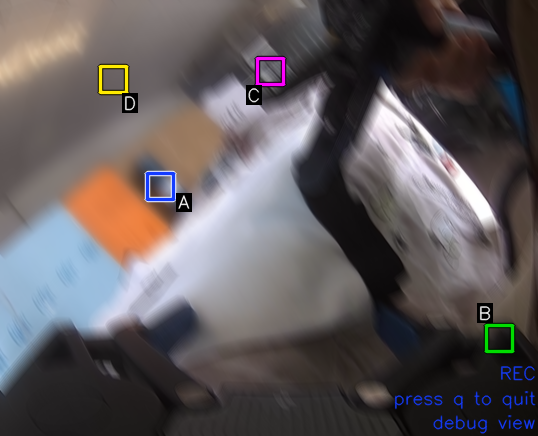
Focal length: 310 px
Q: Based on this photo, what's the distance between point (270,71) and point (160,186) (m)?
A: ~6.13 m
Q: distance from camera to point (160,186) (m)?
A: ~0.81 m
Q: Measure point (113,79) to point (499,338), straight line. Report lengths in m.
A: ~4.56 m
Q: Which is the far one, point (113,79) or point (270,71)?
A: point (270,71)
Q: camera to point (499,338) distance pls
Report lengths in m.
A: ~0.07 m
